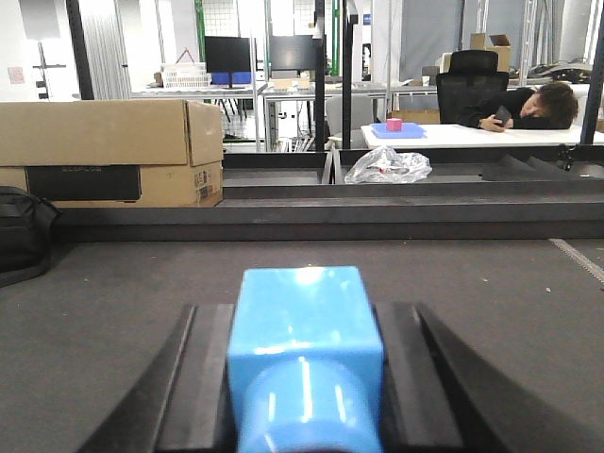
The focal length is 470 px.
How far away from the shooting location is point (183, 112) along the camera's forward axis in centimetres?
92.4

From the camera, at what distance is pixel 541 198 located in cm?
110.8

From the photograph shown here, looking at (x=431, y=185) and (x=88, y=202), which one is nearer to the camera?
(x=88, y=202)

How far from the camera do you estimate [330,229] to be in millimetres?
946

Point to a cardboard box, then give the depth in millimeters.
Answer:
(105, 132), 937 millimeters

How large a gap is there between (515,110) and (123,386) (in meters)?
2.257

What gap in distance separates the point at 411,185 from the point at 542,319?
1.797 feet

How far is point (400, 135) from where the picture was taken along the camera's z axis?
2.154 m

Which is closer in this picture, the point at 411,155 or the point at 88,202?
the point at 88,202

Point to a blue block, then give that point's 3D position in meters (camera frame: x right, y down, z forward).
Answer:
(304, 330), at (0.001, 0.023, 0.091)

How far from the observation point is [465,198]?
1.136 meters

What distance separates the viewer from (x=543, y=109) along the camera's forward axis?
87.98 inches

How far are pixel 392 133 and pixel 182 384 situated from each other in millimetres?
2192

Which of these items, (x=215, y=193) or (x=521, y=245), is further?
(x=215, y=193)

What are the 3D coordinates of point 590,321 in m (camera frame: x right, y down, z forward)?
(0.404, 0.154, 0.660)

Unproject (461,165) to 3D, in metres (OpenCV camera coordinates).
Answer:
(0.632, -0.179, 1.848)

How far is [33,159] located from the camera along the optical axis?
960 millimetres

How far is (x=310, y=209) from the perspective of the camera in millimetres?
931
